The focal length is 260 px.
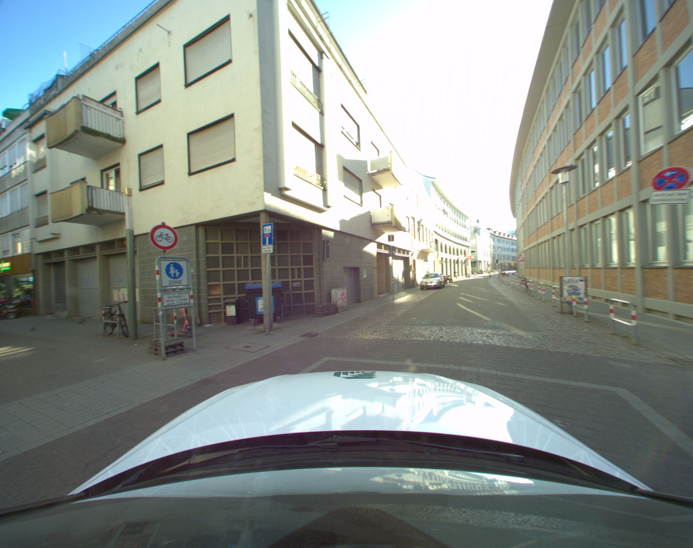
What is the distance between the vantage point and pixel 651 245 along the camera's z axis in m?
7.69

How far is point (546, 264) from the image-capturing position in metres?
19.4

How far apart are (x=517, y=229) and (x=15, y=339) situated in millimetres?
51019

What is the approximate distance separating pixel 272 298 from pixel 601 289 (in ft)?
42.7

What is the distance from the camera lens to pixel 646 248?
7.94 m

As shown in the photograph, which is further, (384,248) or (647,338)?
(384,248)

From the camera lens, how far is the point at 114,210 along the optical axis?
10.7 metres

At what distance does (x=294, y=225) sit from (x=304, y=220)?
116cm

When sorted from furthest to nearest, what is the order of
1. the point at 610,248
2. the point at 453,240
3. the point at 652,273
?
the point at 453,240, the point at 610,248, the point at 652,273

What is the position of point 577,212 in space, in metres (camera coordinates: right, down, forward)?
(11.00, -2.87, 12.60)

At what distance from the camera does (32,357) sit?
20.8 feet

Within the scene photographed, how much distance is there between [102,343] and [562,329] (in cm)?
1232

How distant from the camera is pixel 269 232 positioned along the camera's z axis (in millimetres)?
7613

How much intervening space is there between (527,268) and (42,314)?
134 ft

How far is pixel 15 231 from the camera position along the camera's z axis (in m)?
17.1

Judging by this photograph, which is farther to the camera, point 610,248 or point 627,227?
point 610,248

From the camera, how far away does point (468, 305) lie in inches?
428

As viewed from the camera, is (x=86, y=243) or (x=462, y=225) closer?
(x=86, y=243)

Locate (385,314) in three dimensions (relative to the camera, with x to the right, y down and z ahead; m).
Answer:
(1.31, 1.60, 9.93)

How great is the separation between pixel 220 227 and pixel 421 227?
27169 mm

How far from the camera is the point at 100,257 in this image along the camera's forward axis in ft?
41.2

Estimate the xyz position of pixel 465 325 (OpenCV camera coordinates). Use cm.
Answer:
(305, 141, 696)

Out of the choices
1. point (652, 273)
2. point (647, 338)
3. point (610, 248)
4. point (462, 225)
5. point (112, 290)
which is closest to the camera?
point (647, 338)
